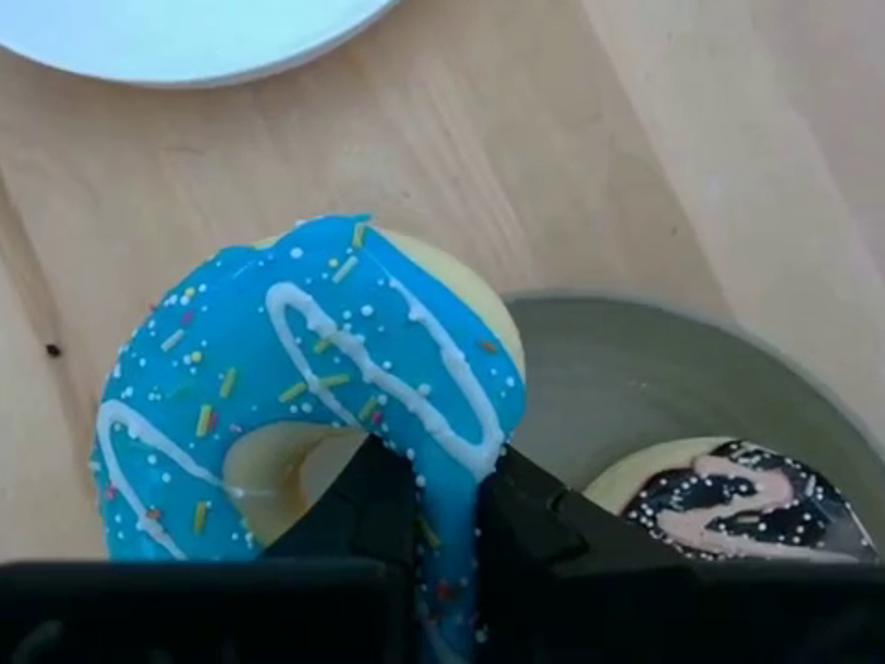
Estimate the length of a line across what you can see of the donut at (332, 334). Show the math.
Real size ≈ 6.0 cm
Edges: (121, 350), (493, 464)
Size in the image = √((493 − 121)² + (464 − 350)²) = 389 px
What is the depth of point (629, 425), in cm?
17.3
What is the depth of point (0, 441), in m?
0.18
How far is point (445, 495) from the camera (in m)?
0.08
